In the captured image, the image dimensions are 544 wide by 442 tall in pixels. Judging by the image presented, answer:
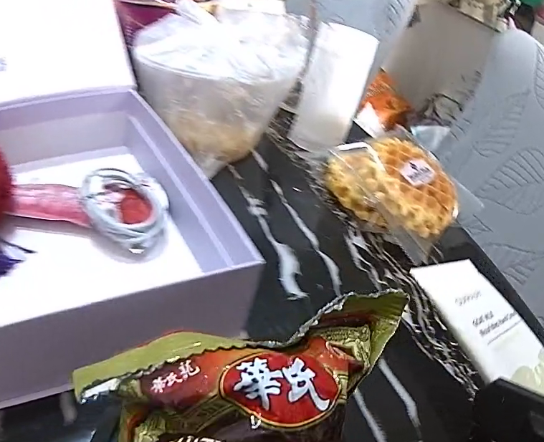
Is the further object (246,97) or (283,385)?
(246,97)

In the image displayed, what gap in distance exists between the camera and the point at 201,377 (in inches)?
3.29

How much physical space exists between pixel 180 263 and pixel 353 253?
0.429 ft

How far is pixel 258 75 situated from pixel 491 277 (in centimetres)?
25.8

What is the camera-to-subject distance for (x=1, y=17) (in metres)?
0.31

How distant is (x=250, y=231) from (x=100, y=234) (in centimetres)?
10.6

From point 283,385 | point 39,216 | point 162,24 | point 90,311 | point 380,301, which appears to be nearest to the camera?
point 283,385

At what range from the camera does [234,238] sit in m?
0.23

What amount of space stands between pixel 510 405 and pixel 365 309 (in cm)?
6.0

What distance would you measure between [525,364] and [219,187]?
27.0cm

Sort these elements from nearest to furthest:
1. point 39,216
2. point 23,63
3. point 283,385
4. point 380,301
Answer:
1. point 283,385
2. point 380,301
3. point 39,216
4. point 23,63

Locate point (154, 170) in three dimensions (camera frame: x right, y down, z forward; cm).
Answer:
(-8.7, -3.9, 32.2)

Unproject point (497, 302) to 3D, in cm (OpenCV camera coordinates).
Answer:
(8.9, 2.8, 15.4)

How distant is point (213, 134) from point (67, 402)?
0.24 meters

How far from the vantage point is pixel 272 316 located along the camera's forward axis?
0.848ft

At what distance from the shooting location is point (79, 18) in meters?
0.35

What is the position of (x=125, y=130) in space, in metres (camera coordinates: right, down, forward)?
(-0.122, -0.082, 0.359)

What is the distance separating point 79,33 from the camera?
1.116 feet

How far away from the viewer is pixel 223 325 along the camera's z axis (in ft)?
0.73

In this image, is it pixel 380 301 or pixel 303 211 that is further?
pixel 303 211

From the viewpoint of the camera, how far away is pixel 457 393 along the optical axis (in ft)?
0.80

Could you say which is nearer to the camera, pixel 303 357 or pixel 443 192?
pixel 303 357

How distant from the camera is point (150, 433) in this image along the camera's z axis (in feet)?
0.27
